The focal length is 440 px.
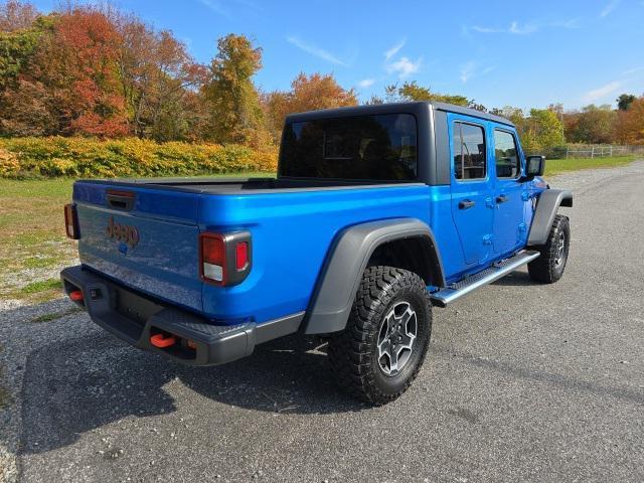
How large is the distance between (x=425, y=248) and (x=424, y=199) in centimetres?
34

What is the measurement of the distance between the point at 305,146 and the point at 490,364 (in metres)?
2.38

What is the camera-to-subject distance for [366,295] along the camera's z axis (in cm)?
262

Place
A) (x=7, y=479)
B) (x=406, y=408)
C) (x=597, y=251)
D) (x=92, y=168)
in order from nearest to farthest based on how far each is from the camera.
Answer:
1. (x=7, y=479)
2. (x=406, y=408)
3. (x=597, y=251)
4. (x=92, y=168)

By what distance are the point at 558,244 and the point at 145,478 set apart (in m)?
5.04

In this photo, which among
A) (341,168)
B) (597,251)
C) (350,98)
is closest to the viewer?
(341,168)

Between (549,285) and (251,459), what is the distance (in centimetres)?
446

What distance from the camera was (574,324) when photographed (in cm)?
415

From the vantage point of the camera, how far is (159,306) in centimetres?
246

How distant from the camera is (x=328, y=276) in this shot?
2.42 m

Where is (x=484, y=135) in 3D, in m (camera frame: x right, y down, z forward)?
(1.45, -0.95, 3.96)

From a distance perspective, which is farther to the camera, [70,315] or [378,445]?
[70,315]

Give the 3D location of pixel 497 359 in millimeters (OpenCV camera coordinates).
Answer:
(1354, 912, 3420)

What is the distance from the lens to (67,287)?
3104 millimetres

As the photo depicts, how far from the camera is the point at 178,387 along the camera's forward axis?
3002 millimetres

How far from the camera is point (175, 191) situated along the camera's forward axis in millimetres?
2154

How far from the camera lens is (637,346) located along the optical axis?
12.0ft

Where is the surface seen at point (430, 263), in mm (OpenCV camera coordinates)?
(768, 154, 3148)

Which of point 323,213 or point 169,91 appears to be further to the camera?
point 169,91

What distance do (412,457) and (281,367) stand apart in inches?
49.8

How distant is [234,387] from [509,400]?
1.80 metres

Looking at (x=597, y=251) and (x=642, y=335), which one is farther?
(x=597, y=251)

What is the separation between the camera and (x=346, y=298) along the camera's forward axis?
2453 millimetres
